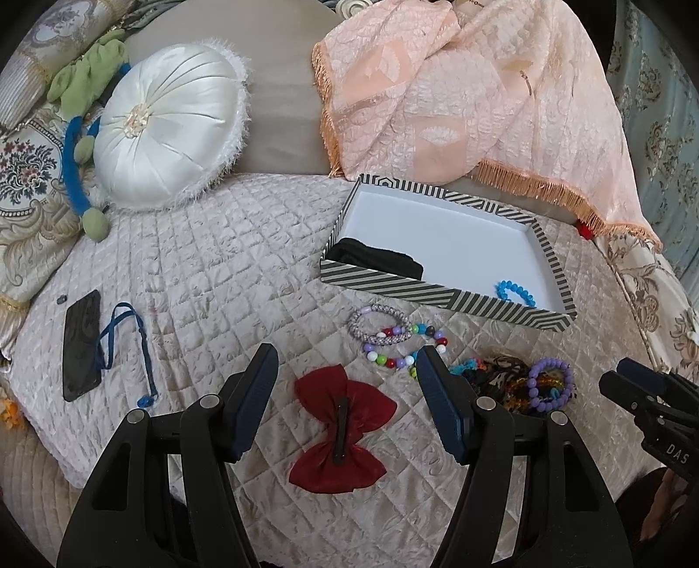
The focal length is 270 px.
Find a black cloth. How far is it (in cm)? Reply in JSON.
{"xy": [348, 251], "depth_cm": 28.7}
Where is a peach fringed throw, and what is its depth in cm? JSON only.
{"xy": [435, 91], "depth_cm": 38.2}
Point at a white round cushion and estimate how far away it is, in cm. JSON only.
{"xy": [173, 119], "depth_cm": 33.0}
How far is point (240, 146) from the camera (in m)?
0.405
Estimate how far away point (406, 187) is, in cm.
42.7
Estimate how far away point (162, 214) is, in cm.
40.2
